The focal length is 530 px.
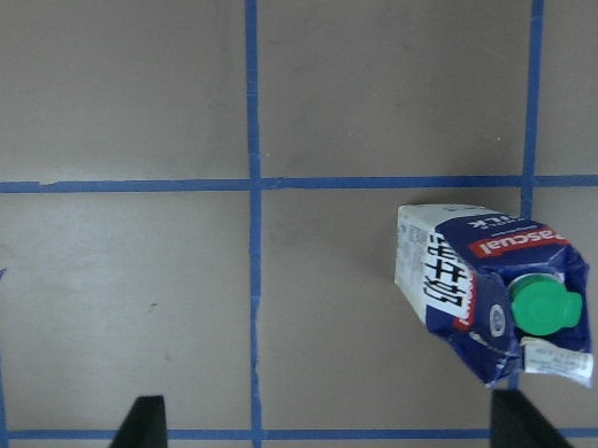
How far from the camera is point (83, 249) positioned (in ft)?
1.560

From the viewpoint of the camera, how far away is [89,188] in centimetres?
46.6

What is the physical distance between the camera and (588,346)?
0.293 metres

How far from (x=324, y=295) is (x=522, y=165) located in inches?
8.11

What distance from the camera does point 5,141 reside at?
0.457 m

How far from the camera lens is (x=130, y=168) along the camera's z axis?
46.3 centimetres

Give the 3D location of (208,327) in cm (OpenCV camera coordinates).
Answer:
(-8.3, 9.5, 49.0)

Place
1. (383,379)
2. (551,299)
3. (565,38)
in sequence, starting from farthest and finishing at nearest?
(383,379)
(565,38)
(551,299)

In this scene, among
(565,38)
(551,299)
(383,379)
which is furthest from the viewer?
(383,379)

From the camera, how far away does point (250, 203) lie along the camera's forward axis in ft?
1.540

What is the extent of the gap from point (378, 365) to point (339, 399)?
49 millimetres

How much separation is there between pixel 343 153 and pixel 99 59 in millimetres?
222

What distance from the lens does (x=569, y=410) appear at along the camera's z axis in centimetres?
50.8

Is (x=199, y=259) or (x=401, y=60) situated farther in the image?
(x=199, y=259)

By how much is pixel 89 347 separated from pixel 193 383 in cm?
10.2

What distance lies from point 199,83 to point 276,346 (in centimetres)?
24.5

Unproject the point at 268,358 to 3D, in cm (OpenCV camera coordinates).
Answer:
(-2.8, 12.5, 49.6)

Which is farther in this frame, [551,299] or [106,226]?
[106,226]

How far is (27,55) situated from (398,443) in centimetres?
48.3

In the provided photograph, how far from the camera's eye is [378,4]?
440mm

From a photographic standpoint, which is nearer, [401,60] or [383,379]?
[401,60]

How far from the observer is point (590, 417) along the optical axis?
0.510m

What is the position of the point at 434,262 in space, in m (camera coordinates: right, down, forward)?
(0.092, 0.026, 0.367)
